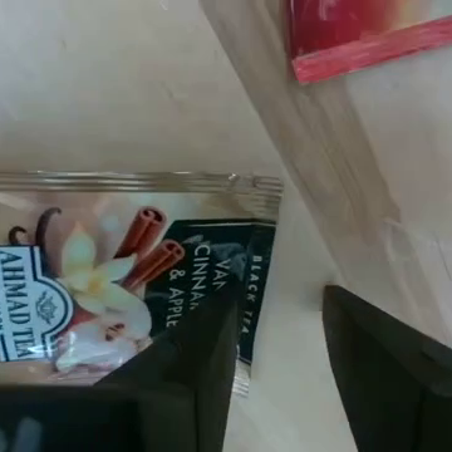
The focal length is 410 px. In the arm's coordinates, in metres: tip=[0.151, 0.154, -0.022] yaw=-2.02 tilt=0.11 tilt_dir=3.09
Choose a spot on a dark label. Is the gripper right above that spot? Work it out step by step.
Dark label: pixel (227, 263)
Spot straight below the gripper: (278, 298)
Gap right in the image ≈ -0.014 m
Gap up in the image ≈ 0.020 m
Image right, in the arm's axes = (cos(yaw), sin(yaw)) = (cos(-2.02), sin(-2.02)) = (-0.434, -0.901)
Image up, in the arm's axes = (-sin(yaw), cos(yaw)) = (0.901, -0.434)
Move = gap right × image right + gap up × image up = -0.014 × (-0.434, -0.901) + 0.020 × (0.901, -0.434) = (0.024, 0.004) m
Goal = tip + move = (0.151, 0.154) + (0.024, 0.004) = (0.175, 0.158) m
Length of the move = √(0.024² + 0.004²) = 0.024 m
Lined up (within 0.02 m)? 0.024 ≥ 0.02, so no
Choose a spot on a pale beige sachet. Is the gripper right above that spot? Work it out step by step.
Pale beige sachet: pixel (75, 271)
Spot straight below the gripper: (278, 298)
Gap right in the image ≈ -0.044 m
Gap up in the image ≈ 0.021 m
Image right, in the arm's axes = (cos(yaw), sin(yaw)) = (cos(-2.02), sin(-2.02)) = (-0.434, -0.901)
Image up, in the arm's axes = (-sin(yaw), cos(yaw)) = (0.901, -0.434)
Move = gap right × image right + gap up × image up = -0.044 × (-0.434, -0.901) + 0.021 × (0.901, -0.434) = (0.038, 0.031) m
Goal = tip + move = (0.151, 0.154) + (0.038, 0.031) = (0.189, 0.185) m
Length of the move = √(0.038² + 0.031²) = 0.049 m
Lined up (within 0.02 m)? 0.049 ≥ 0.02, so no
